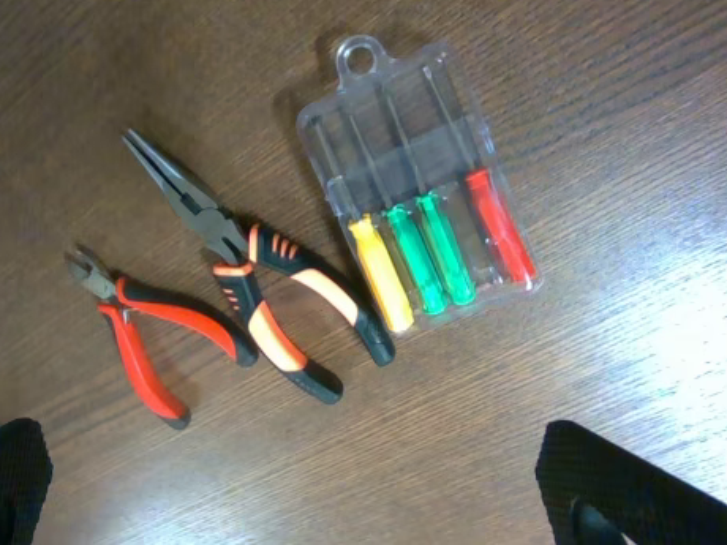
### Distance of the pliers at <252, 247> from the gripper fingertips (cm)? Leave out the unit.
15.5

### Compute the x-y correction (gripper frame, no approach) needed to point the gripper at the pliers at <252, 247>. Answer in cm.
1.9 left, 2.5 down

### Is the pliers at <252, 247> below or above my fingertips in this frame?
above

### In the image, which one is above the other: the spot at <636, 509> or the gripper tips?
the gripper tips

